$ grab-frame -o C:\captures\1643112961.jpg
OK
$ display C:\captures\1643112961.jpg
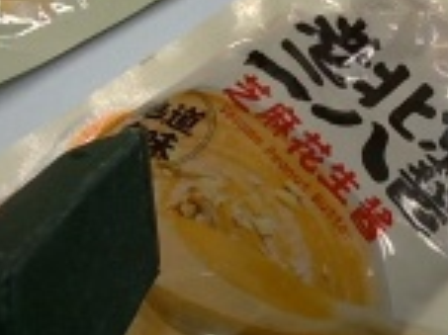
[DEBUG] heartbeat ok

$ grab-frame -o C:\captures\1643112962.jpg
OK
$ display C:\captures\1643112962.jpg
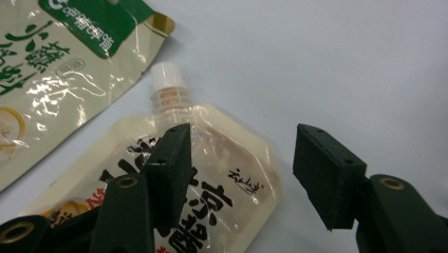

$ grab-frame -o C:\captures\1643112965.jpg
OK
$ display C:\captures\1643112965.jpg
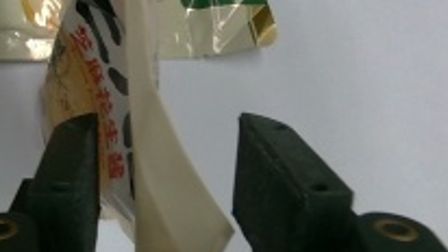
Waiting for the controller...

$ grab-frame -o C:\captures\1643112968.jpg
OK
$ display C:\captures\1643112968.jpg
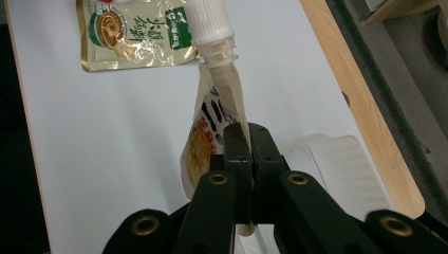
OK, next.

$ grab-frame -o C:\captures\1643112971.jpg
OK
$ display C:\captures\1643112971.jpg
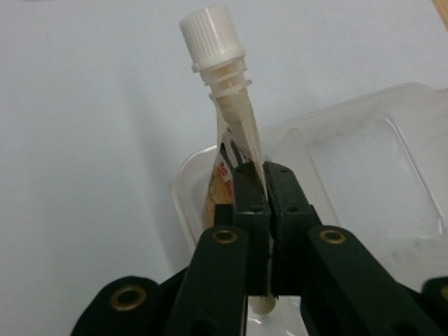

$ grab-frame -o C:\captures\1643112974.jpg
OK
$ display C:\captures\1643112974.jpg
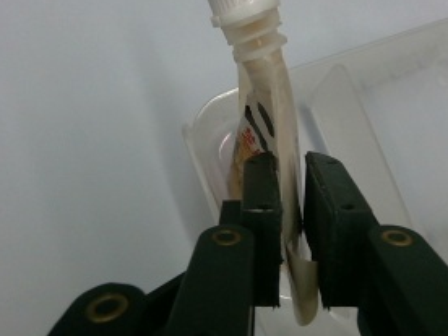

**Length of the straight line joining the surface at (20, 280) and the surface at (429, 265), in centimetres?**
About 23.7 centimetres apart.

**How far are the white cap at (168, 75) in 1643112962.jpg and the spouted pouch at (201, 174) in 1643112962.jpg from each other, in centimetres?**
Around 6.8 centimetres, point to point.

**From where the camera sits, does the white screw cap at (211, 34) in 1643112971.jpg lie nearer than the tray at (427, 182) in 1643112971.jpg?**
Yep

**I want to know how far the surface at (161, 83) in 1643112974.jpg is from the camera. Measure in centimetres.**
Close to 24.8 centimetres.

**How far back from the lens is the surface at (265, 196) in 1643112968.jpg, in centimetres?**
About 7.9 centimetres.

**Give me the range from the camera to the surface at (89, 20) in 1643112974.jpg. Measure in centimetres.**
It's about 25.4 centimetres away.

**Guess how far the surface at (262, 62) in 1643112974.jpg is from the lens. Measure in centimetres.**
8.9 centimetres, roughly.

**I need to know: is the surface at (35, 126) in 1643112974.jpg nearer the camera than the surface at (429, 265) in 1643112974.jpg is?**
Nope

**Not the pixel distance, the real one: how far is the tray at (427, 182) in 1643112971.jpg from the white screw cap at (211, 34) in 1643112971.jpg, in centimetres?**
Approximately 27.2 centimetres.

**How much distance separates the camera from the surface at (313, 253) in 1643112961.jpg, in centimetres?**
12.7 centimetres.

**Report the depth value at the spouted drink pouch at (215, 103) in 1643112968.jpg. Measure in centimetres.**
It's 11.7 centimetres away.

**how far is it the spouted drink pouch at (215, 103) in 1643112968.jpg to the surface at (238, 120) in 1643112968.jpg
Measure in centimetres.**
2.2 centimetres

